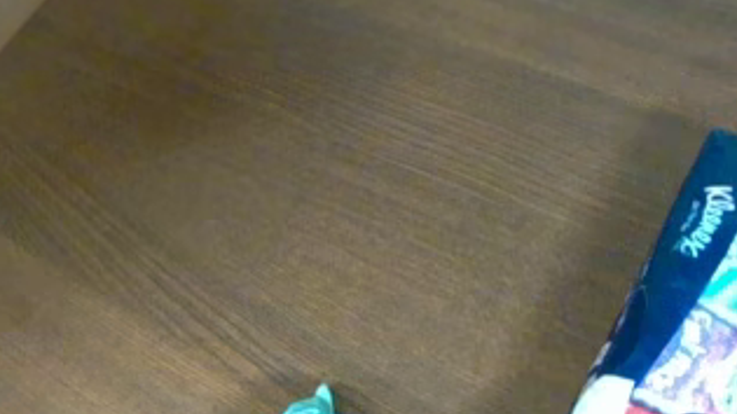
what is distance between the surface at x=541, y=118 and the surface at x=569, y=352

15.6cm

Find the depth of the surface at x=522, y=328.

43.8cm

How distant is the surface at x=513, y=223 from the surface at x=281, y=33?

23.4cm

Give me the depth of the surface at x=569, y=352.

42.8cm

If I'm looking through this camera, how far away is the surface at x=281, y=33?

57.7cm

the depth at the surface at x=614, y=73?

51.4cm

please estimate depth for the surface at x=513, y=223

47.2cm

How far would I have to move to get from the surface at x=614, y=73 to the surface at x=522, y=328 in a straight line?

18.8cm

